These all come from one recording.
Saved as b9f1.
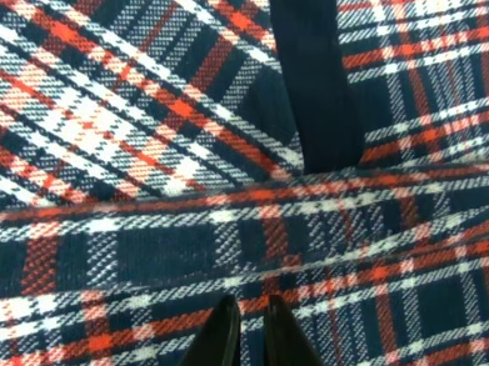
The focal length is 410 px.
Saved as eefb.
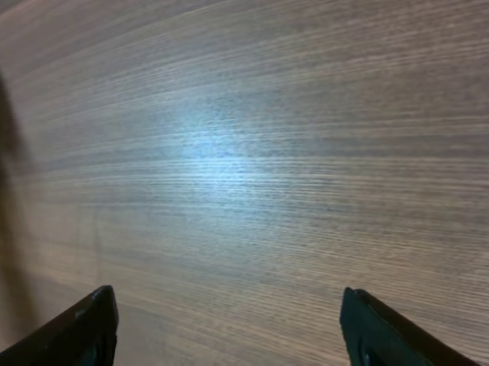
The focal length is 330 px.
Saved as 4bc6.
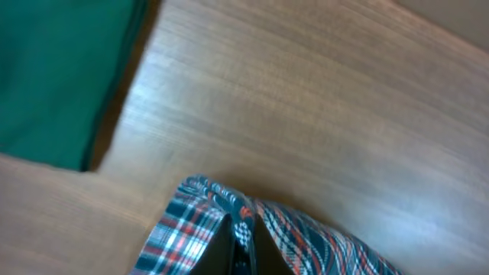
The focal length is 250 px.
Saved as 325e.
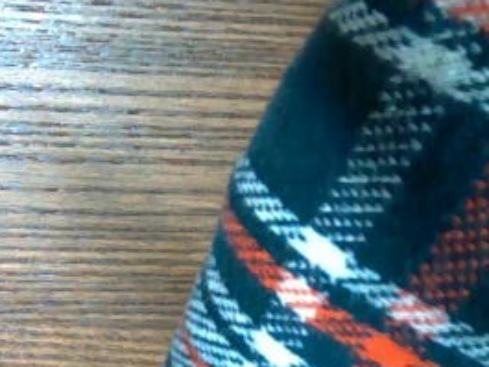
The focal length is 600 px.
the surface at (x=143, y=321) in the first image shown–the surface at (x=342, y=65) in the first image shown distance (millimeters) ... 109
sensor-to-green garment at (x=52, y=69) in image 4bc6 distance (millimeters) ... 243
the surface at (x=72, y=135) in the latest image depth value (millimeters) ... 96
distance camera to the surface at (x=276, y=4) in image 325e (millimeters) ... 90
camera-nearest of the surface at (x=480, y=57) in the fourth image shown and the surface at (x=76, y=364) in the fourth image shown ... surface at (x=480, y=57) in the fourth image shown
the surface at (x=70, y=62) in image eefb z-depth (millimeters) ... 390
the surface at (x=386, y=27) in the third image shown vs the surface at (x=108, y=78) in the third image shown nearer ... surface at (x=108, y=78) in the third image shown
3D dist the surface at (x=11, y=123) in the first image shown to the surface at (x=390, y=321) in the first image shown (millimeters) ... 138
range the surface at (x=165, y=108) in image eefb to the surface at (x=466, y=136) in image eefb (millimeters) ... 242
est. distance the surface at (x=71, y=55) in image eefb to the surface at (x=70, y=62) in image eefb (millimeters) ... 8
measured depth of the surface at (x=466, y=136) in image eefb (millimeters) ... 194
